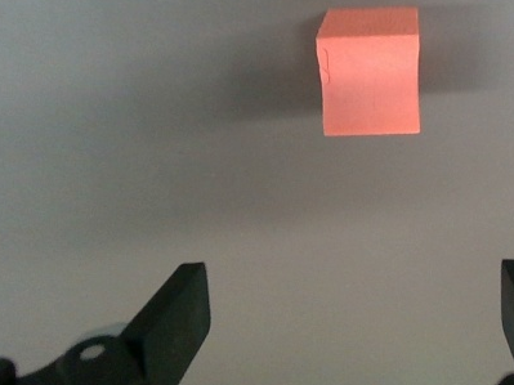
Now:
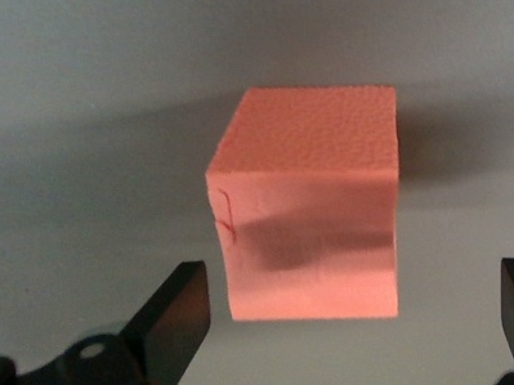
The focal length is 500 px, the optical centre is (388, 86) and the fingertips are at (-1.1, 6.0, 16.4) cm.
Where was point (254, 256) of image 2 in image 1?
[339, 90]
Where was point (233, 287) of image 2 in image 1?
[326, 112]
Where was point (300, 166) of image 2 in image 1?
[366, 35]
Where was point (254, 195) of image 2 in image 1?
[341, 51]
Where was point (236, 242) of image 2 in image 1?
[330, 81]
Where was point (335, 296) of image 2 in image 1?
[384, 117]
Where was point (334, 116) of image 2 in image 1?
[383, 18]
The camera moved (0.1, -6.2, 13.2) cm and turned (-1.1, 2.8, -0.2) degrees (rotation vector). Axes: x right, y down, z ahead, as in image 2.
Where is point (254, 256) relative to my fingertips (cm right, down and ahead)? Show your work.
Match in image 1: (339, 90)
Lens distortion: small
Corrected for the turn = (339, 90) rotated by (1.1, -2.8, 0.2) degrees = (314, 80)
Disparity in y = 80 - 256 = -176 px
Pixels from centre = 80 - 86 = -6 px
Depth = (focal length * move down - pixels from centre * move ahead) / disparity = (500 * (-6.2) - (-6) * 13.2) / (-176) = (-3100 - (-79.2)) / (-176) = -3020.8 / (-176) = 17.2 cm
Right of the camera = (x - centre x) * depth / focal length = (254 - 388) * 17.2 / 500 = -4.6 cm
Down from the camera = (y - centre y) * depth / focal length = (256 - 86) * 17.2 / 500 = 5.8 cm
From the fingertips = (right, down, depth) - fingertips = (-4.6, 5.8, 17.2) - (-1.1, 6.0, 16.4) = (-3.5, -0.2, 0.8) cm
Would the fingertips close on that exact spot? maybe
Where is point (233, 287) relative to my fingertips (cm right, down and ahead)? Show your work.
Match in image 1: (326, 112)
Lens distortion: small
Corrected for the turn = (326, 112) rotated by (1.1, -2.8, 0.2) degrees = (301, 102)
Disparity in y = 102 - 287 = -185 px
Pixels from centre = 102 - 86 = 16 px
Depth = (focal length * move down - pixels from centre * move ahead) / disparity = (500 * (-6.2) - 16 * 13.2) / (-185) = (-3100 - 211.2) / (-185) = -3311.2 / (-185) = 17.9 cm
Right of the camera = (x - centre x) * depth / focal length = (233 - 388) * 17.9 / 500 = -5.5 cm
Down from the camera = (y - centre y) * depth / focal length = (287 - 86) * 17.9 / 500 = 7.2 cm
From the fingertips = (right, down, depth) - fingertips = (-5.5, 7.2, 17.9) - (-1.1, 6.0, 16.4) = (-4.4, 1.2, 1.5) cm
Would the fingertips close on that exact spot? maybe
